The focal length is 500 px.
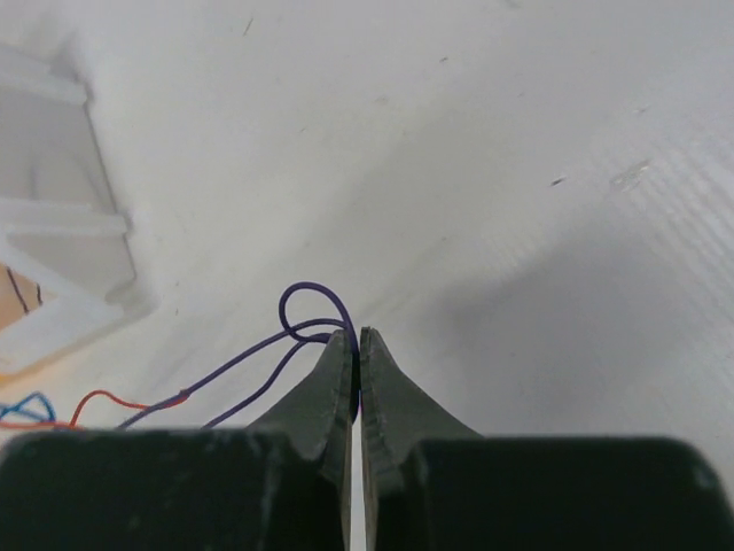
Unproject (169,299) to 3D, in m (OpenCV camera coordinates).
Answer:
(-0.119, 0.014, 0.290)

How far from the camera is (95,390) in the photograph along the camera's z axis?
32.3 cm

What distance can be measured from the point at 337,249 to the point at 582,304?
111 millimetres

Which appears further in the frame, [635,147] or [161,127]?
[161,127]

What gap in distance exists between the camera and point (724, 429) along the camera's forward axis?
173 mm

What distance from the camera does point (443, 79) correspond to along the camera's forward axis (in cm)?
21.3

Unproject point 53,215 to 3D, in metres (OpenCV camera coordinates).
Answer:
(-0.168, -0.032, 0.256)

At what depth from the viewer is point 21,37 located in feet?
1.14

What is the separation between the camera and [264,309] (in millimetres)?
259

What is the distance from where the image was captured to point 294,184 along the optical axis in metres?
0.25

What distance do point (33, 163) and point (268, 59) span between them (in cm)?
14.1

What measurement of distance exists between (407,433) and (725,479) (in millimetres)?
163

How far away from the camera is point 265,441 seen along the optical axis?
32mm

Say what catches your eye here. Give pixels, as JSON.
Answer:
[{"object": "purple cable", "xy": [309, 301]}]

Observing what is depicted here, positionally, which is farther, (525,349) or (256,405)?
(256,405)

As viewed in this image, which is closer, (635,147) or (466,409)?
(635,147)

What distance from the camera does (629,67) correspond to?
0.598ft

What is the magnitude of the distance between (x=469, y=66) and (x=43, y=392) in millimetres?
356
